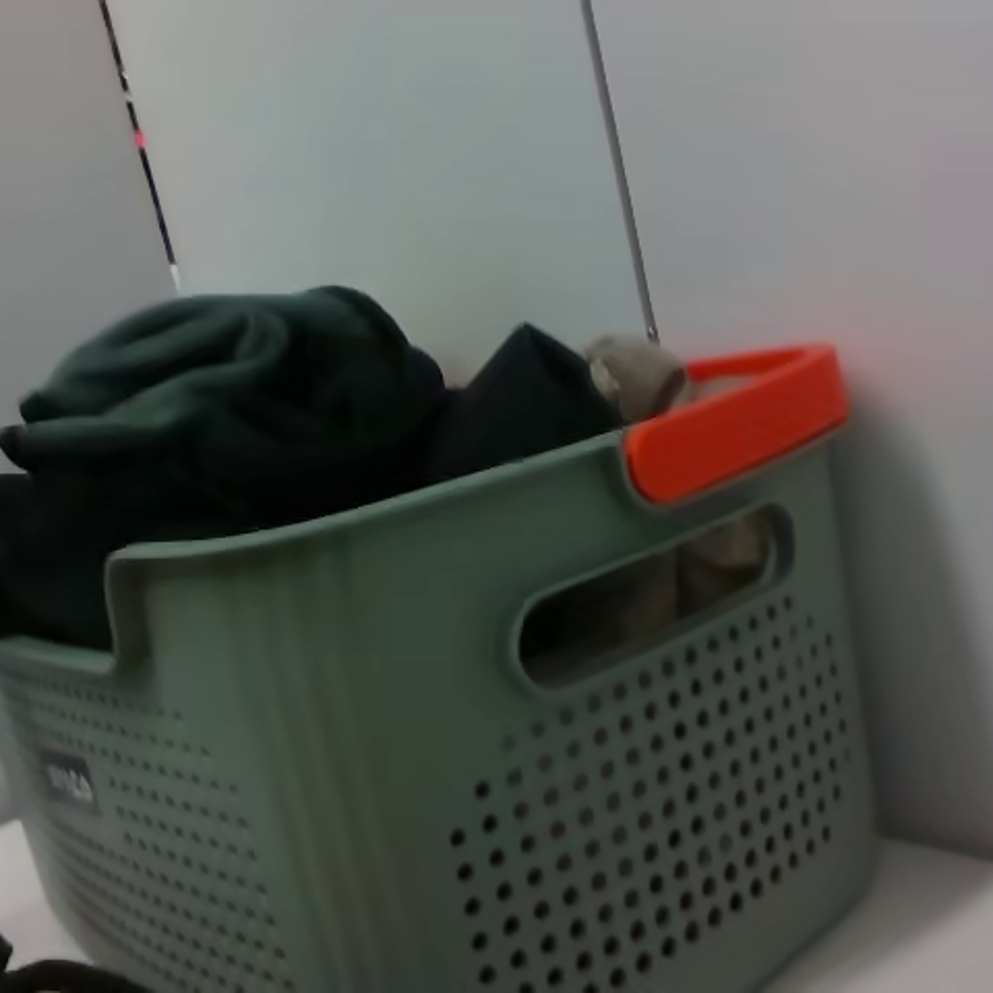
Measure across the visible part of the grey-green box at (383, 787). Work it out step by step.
Physical span ≈ 33.7 cm
Endpoints: (50, 898), (850, 634)
Apparent span = √((850 - 50)² + (898 - 634)²) = 842 px
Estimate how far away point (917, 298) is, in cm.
44.8
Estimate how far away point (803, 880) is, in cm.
45.2
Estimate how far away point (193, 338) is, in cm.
57.0
